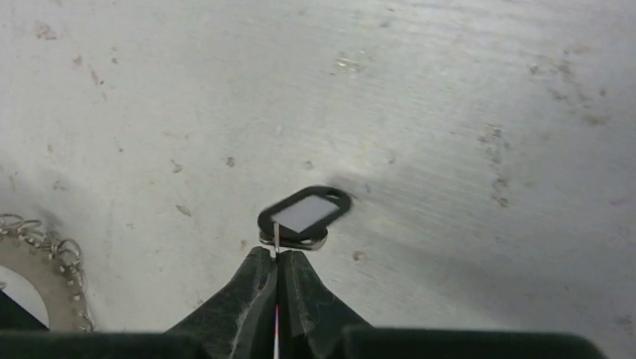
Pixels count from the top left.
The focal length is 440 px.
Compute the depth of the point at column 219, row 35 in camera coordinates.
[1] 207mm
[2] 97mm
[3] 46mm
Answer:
1
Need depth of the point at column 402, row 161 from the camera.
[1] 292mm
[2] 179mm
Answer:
2
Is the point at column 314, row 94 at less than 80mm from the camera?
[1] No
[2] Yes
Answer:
1
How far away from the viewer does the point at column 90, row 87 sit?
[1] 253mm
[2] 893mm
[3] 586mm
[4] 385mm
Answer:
1
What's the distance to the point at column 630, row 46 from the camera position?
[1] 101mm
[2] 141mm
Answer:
2
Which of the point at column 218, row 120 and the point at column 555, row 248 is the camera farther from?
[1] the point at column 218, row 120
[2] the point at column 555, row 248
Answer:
1
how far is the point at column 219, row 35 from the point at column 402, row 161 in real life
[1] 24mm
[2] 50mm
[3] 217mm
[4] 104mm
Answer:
4
